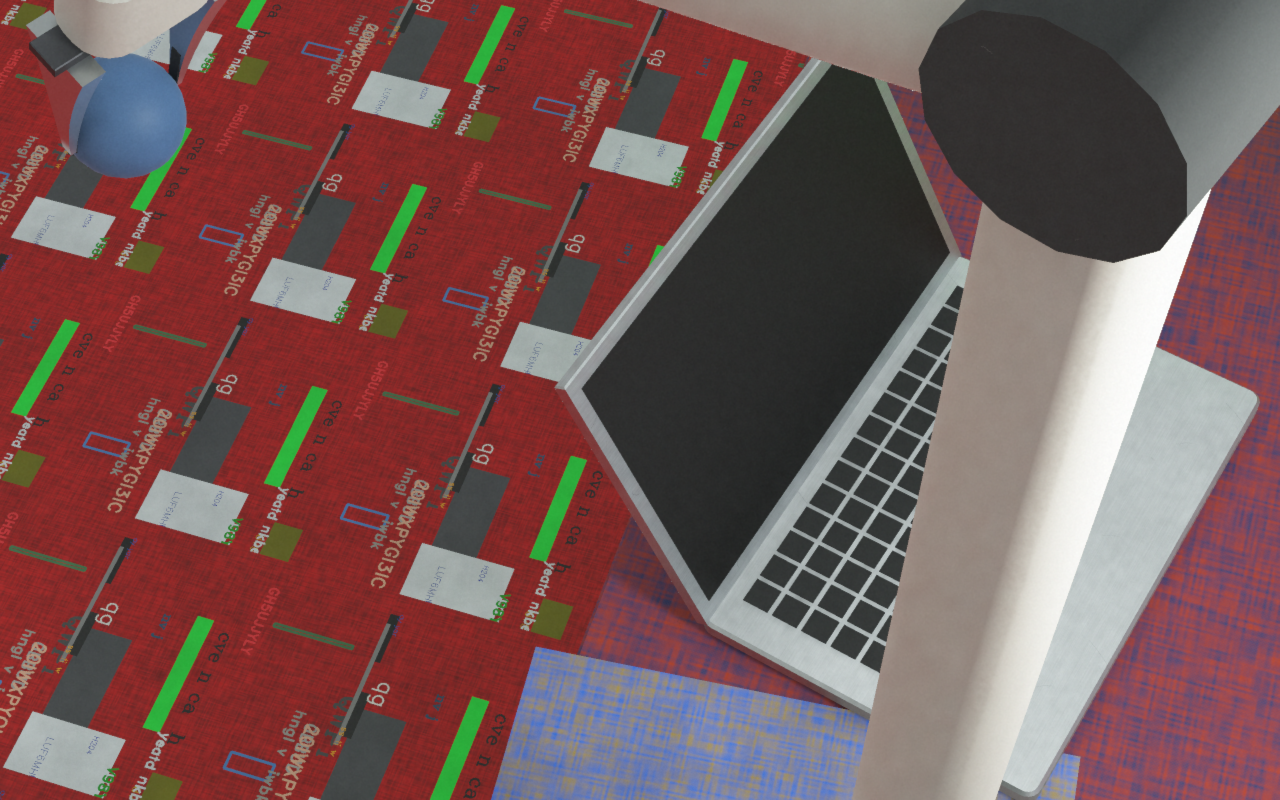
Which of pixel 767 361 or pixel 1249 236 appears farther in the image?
pixel 1249 236

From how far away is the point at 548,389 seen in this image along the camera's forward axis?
234.2 cm

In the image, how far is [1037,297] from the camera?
2.028 ft

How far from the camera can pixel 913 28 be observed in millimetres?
576

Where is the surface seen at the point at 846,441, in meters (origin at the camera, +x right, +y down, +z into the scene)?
(0.123, 0.025, 1.337)

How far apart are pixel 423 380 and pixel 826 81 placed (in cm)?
112.6

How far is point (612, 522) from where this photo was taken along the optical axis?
7.380 ft

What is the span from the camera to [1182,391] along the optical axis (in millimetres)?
1354

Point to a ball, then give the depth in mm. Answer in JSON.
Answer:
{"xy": [131, 119], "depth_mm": 993}

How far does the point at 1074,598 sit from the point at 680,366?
0.266m

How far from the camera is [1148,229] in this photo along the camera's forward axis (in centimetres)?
54.8

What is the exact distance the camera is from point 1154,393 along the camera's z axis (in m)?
1.353

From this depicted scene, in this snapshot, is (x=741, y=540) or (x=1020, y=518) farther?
(x=741, y=540)

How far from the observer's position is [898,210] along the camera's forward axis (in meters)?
1.358

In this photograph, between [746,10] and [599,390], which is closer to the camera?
[746,10]

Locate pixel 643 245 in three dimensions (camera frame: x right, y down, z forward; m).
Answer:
(0.004, -0.169, 2.448)

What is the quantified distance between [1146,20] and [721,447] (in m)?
0.750

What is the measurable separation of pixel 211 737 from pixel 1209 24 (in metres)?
1.733
